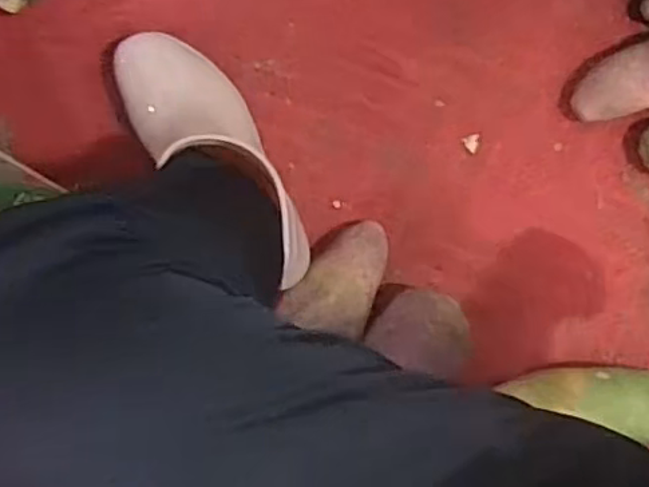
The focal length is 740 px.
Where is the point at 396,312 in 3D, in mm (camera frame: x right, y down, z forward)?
(60, 56, 618)

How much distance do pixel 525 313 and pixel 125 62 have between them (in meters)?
0.419

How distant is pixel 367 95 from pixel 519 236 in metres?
0.193

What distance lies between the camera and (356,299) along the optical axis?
0.617m

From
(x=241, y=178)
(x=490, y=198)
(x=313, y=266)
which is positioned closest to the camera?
(x=241, y=178)

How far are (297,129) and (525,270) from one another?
249 millimetres

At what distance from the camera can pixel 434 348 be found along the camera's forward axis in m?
0.600

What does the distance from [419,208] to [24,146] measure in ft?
1.178

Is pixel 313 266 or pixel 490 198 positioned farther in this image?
pixel 490 198

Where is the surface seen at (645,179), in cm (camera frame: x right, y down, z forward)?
(30.1, -6.1, 68.7)

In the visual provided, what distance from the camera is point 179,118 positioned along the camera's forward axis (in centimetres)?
59.2

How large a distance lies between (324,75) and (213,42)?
0.343ft

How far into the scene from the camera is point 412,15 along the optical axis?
68.3 cm

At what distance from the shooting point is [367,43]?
2.239ft

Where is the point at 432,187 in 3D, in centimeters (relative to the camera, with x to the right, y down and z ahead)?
(10.1, -5.3, 68.8)

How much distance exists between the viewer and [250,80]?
66.7cm

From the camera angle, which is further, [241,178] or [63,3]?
[63,3]

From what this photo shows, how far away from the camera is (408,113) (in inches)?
26.91

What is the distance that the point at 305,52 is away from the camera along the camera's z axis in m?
0.679

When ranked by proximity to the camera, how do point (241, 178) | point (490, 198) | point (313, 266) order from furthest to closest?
point (490, 198)
point (313, 266)
point (241, 178)

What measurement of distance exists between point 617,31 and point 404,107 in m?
0.213

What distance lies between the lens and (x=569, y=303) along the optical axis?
0.692 metres
